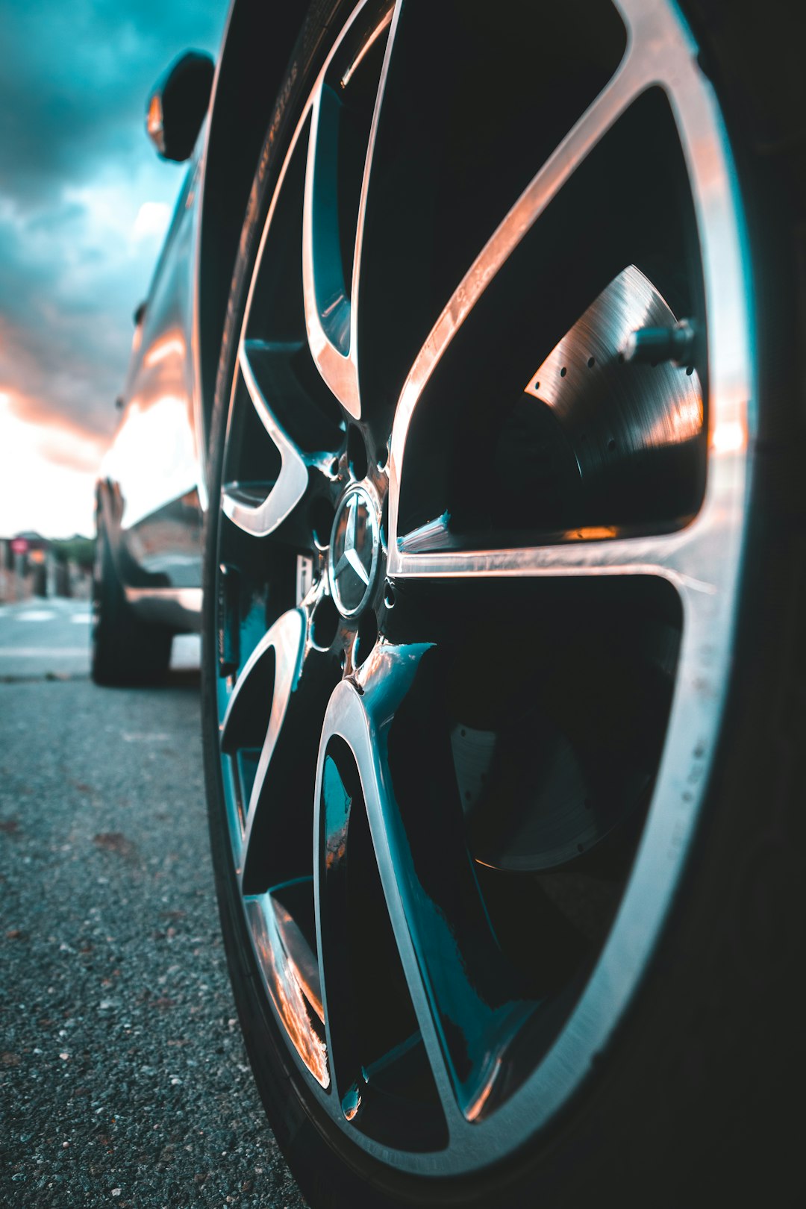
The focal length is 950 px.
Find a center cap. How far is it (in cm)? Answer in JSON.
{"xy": [353, 551], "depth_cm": 51.5}
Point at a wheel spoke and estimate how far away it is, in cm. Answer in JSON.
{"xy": [419, 885], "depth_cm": 42.3}
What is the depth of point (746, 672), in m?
0.287
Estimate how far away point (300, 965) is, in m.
0.493
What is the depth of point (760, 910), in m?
0.282
